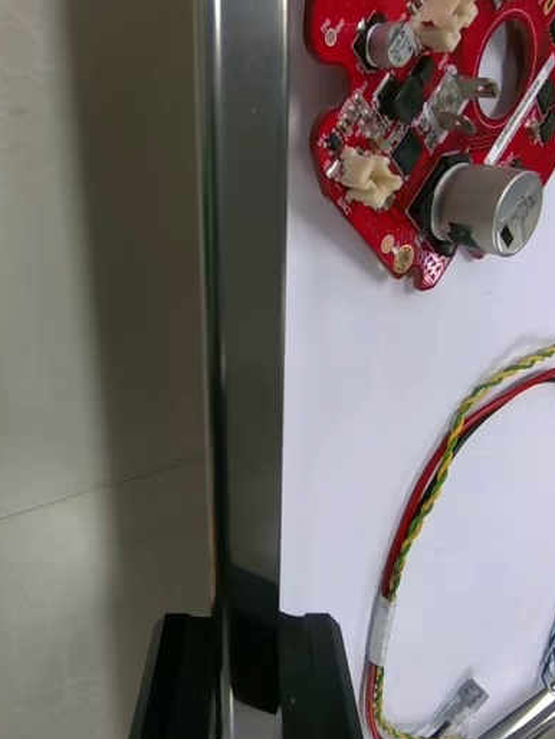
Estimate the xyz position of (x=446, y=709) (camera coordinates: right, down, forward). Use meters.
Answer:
(0.071, 0.143, 0.243)

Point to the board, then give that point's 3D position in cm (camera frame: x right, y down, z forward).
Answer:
(455,82), at (3.8, -6.2, 12.1)

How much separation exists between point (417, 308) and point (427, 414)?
0.035m

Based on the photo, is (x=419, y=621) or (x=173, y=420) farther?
(x=419, y=621)

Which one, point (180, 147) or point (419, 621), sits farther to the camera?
point (419, 621)

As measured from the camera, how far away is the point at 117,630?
5.26 inches

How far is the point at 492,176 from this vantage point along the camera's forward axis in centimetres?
12.3

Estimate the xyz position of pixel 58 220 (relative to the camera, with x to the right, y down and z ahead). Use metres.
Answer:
(-0.038, -0.026, 0.096)

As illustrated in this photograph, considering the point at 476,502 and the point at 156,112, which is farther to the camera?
the point at 476,502

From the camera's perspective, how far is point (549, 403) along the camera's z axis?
20.1 centimetres

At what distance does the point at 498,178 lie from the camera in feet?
0.401

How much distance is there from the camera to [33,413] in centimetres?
10.5

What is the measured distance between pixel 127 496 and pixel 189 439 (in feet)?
0.059

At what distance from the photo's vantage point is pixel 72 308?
10.2cm

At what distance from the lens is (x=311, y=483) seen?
0.505 feet

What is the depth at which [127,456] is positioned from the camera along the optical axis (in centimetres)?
11.9

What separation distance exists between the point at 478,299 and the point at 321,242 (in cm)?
5.9
